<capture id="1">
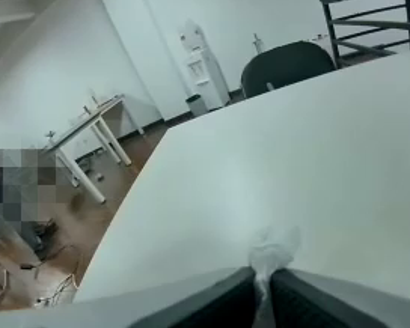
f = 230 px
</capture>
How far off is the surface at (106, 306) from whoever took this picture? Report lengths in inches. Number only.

8

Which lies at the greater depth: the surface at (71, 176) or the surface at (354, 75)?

surface at (71, 176)

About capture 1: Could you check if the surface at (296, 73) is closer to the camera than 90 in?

Yes.

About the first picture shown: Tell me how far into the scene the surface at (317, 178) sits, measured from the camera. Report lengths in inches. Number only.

9

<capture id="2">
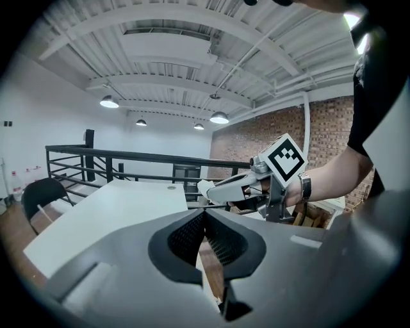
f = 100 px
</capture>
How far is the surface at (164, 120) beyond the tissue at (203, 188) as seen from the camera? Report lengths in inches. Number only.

201

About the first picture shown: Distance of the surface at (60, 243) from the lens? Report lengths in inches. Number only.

86

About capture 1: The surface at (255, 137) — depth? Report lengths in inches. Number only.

15

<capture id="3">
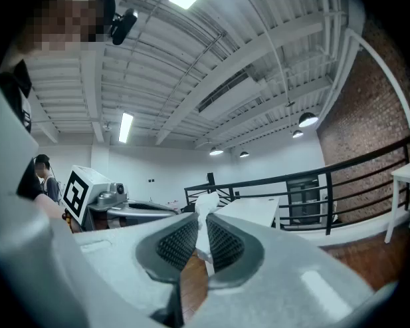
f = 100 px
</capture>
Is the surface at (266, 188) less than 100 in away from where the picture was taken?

No.

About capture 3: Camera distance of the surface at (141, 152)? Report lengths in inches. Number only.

125

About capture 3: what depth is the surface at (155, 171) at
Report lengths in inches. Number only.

134

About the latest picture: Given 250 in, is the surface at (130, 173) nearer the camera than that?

Yes.

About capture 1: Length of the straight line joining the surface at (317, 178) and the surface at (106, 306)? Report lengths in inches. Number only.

10

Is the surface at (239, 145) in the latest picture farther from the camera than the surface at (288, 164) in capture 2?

Yes.

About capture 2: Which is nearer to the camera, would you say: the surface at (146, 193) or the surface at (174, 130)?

surface at (146, 193)

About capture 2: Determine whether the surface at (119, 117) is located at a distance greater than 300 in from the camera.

No.

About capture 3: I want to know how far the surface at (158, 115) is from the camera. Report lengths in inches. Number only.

95

